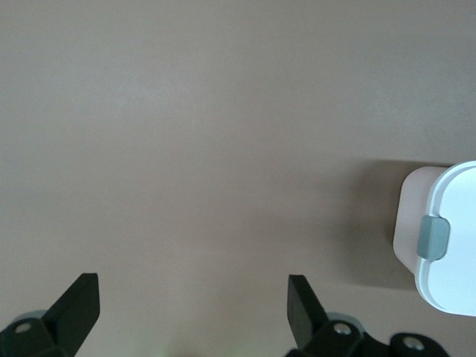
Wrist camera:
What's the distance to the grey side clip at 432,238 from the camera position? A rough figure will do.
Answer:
47 centimetres
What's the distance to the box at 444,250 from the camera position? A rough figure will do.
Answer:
47 centimetres
